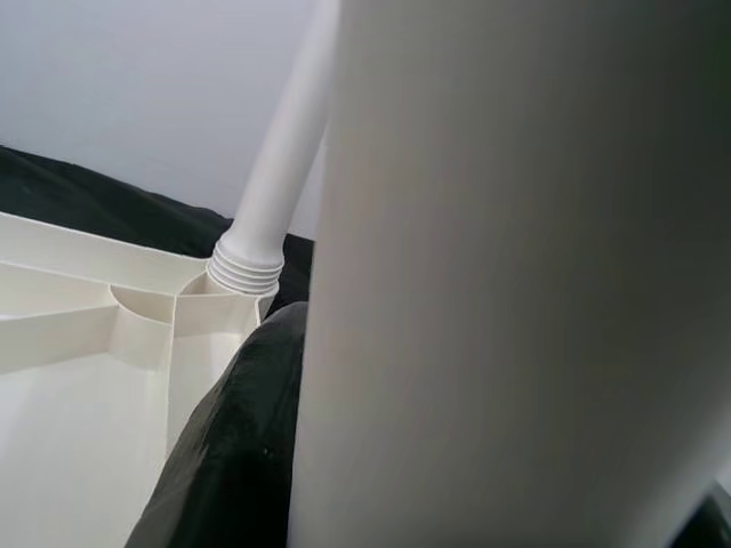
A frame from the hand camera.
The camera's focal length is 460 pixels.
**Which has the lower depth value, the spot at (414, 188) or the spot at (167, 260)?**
The spot at (414, 188).

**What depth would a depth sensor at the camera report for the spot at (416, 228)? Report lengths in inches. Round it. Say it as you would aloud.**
Two inches.

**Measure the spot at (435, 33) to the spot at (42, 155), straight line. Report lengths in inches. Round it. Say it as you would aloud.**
Eighteen inches.

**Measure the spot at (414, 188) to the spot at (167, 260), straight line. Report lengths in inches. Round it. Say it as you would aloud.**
Fifteen inches.

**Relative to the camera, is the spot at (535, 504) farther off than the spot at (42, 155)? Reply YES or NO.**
NO.

